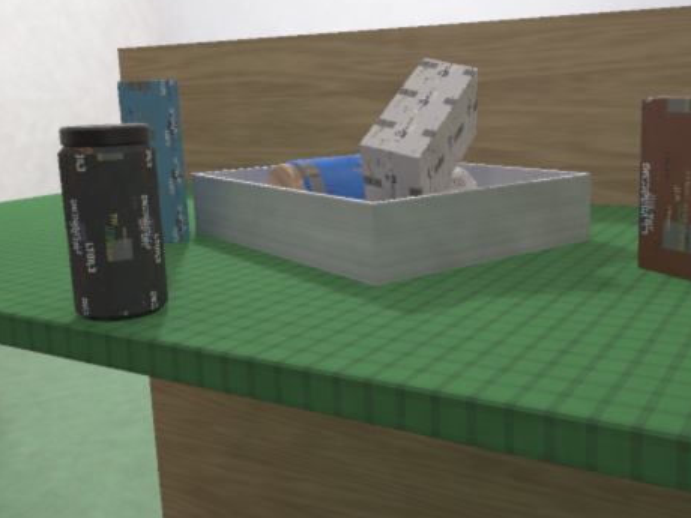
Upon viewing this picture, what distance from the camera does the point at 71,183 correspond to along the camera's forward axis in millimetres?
609

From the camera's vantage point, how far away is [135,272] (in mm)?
625

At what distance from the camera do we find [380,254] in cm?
70.0

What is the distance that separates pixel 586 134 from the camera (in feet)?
3.644

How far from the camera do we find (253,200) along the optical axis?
34.63 inches

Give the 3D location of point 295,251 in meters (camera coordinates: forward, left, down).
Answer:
(0.817, 0.052, -0.008)

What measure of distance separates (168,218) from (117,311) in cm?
34.1

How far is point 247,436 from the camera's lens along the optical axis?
1.623 m

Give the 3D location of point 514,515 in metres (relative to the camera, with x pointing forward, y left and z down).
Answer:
(1.310, -0.286, 0.434)

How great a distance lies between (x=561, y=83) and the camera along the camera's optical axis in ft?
3.662

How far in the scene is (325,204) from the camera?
0.753 metres

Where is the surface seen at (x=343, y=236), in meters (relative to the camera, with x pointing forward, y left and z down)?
(0.735, 0.002, -0.022)

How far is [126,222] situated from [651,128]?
1.505 feet

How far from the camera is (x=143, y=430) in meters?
2.470
